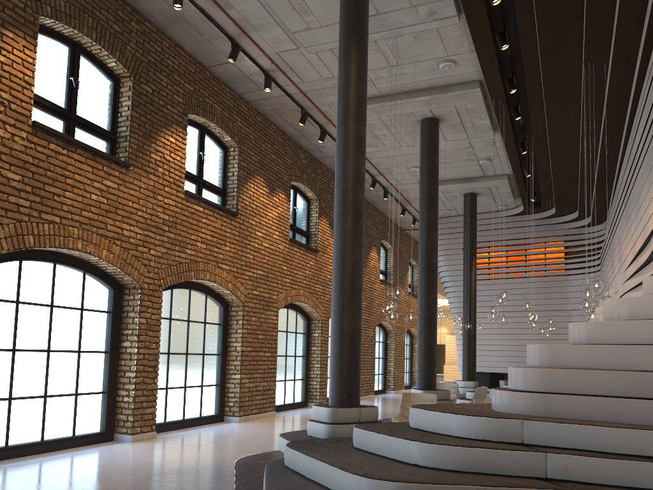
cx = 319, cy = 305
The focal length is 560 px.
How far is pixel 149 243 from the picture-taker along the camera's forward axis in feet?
27.2

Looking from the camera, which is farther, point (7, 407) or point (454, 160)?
point (454, 160)

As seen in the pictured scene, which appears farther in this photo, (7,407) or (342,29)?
(342,29)

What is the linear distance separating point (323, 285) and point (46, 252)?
809cm

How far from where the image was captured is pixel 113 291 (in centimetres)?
805

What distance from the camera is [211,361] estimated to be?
10353mm

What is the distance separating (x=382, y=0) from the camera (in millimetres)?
7465

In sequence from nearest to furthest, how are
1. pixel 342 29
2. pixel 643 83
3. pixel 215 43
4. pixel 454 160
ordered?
1. pixel 342 29
2. pixel 643 83
3. pixel 215 43
4. pixel 454 160

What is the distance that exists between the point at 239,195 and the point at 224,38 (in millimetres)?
2786

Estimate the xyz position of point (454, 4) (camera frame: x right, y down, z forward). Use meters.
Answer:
(1.79, -4.01, 7.50)

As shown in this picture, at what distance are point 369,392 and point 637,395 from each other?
14.0 m

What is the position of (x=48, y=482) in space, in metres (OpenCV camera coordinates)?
(-2.63, 1.71, 5.45)

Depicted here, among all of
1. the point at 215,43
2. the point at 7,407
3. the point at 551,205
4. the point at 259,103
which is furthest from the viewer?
the point at 551,205

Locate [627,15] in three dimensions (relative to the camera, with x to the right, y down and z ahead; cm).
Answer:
(364, -343, 665)

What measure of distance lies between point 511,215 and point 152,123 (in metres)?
13.1

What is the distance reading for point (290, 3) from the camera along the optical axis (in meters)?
7.57

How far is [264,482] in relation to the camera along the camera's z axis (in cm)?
415

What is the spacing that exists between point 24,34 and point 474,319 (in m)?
12.5

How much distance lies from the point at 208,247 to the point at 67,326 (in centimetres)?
297

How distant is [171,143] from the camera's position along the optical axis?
8.75 meters

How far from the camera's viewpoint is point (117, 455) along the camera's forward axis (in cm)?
689

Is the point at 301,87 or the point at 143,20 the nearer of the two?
the point at 143,20

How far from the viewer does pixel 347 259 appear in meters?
6.68
